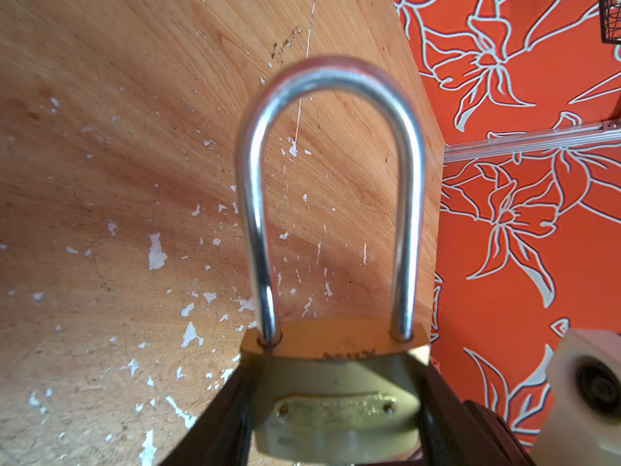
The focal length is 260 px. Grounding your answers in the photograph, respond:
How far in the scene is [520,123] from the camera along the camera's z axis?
0.62 m

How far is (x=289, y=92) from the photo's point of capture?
2.47 inches

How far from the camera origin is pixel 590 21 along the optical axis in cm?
39.3

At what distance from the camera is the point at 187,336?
0.18 m

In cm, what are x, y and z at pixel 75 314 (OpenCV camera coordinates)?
(-11.0, 3.6, 13.6)

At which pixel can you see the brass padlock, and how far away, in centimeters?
(337, 403), 7.7 centimeters

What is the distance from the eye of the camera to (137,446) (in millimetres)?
157

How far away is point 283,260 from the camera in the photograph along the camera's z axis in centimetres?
23.9

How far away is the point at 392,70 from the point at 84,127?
0.43 m

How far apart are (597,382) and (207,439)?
0.458 feet

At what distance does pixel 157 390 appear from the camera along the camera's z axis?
16.3cm

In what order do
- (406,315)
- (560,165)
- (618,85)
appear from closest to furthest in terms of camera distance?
(406,315), (618,85), (560,165)

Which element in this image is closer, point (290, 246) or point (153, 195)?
point (153, 195)

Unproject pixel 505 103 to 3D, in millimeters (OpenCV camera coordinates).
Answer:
(470, -292, 579)

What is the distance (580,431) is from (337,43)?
35.8 centimetres

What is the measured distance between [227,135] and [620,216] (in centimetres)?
79.8

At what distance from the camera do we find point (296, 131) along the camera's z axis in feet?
0.82

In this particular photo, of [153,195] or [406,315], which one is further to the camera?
[153,195]
